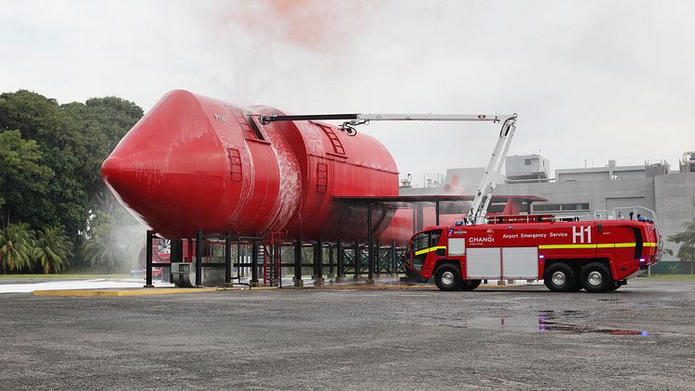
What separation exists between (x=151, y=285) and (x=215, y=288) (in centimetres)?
310

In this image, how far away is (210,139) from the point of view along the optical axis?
1151 inches

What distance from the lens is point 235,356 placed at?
9.32m

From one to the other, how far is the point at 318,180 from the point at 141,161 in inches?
369

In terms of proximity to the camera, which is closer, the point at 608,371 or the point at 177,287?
the point at 608,371

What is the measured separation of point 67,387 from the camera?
23.3ft

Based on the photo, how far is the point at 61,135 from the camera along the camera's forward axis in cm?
6731

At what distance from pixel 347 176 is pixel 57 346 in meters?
27.5

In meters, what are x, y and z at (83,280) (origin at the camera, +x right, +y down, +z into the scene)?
(-15.31, 4.91, 46.16)

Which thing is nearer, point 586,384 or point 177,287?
point 586,384

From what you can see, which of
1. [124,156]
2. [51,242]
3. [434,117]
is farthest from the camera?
[51,242]

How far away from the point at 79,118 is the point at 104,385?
225ft

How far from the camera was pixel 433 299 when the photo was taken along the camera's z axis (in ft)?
74.9

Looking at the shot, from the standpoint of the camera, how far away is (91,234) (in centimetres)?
7106

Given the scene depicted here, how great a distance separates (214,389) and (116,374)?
1428 millimetres

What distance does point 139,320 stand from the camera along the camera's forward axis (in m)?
14.6

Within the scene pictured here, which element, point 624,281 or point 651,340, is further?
point 624,281

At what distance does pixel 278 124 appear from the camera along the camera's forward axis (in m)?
34.6

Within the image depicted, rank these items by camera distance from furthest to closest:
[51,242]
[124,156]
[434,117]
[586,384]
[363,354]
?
1. [51,242]
2. [434,117]
3. [124,156]
4. [363,354]
5. [586,384]

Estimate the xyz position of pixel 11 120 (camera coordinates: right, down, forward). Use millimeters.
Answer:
(-27837, -6177, 66000)

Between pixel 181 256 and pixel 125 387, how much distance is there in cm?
2583

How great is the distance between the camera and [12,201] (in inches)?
2498

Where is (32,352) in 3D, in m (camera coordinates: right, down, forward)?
(-3.84, 1.91, 9.70)
